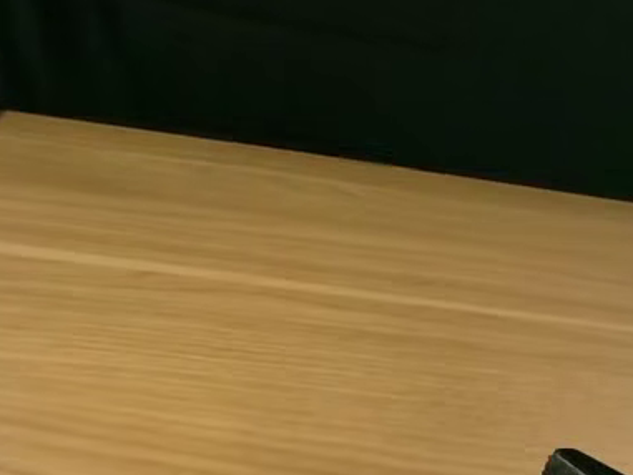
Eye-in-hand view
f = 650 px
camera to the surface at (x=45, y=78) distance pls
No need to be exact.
26 inches
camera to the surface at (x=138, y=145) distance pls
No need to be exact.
22 inches
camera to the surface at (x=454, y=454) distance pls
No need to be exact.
13 inches
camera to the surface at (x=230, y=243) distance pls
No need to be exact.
18 inches
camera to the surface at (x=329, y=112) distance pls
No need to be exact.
29 inches
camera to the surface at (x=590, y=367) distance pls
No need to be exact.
17 inches
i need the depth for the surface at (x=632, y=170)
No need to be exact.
31 inches
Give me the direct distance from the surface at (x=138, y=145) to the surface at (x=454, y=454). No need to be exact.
15 inches
